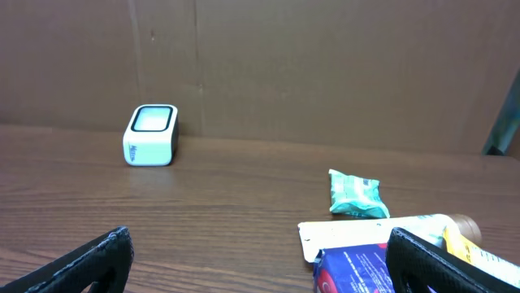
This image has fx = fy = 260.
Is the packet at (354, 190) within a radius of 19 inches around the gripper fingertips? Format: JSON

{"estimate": true}

